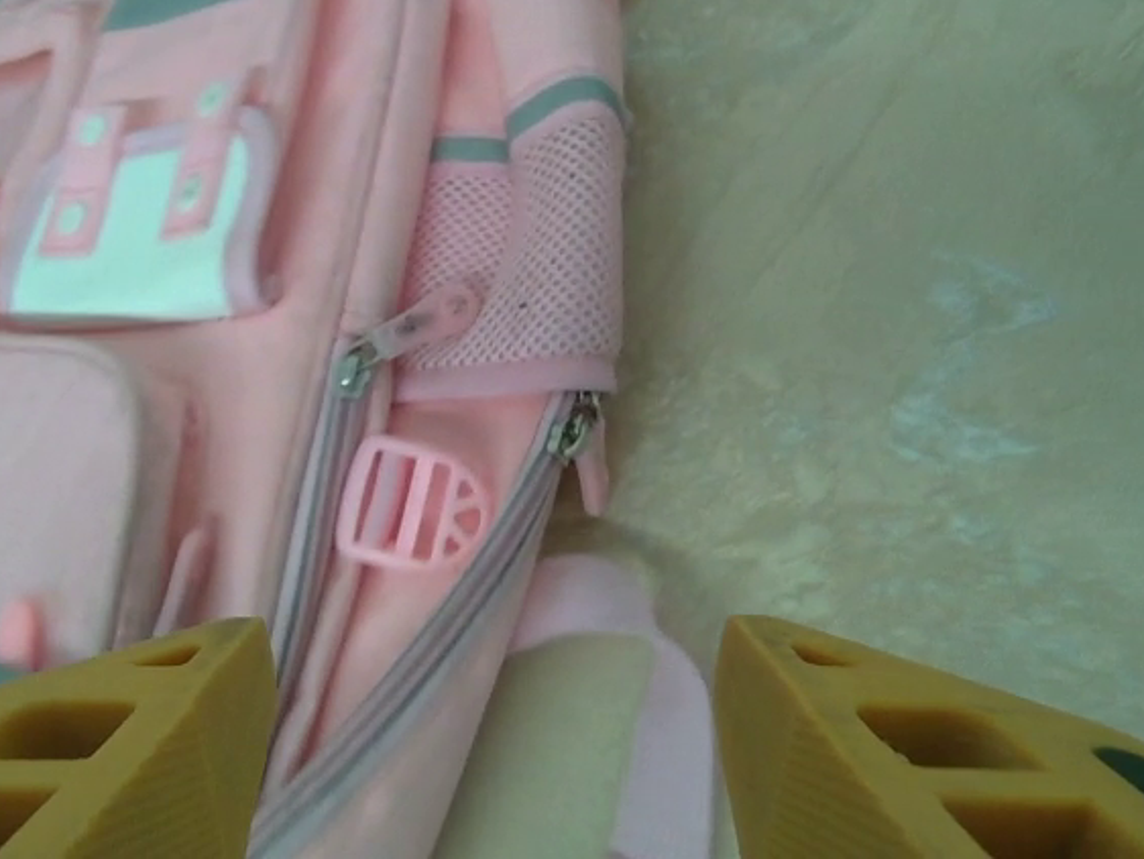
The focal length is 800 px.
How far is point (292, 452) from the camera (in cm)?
21.5
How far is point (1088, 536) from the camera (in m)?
0.18
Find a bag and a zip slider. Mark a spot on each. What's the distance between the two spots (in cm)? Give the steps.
Bag: at (235, 243), depth ≈ 23.4 cm
Zip slider: at (446, 310), depth ≈ 22.6 cm
Gap across the image ≈ 6.6 cm
Depth gap = 23.4 - 22.6 = 0.8 cm
Straight-line distance = sqrt(gap across the image^2 + depth gap^2) = sqrt(6.6^2 + 0.8^2) = 6.6 cm
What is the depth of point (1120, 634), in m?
0.17
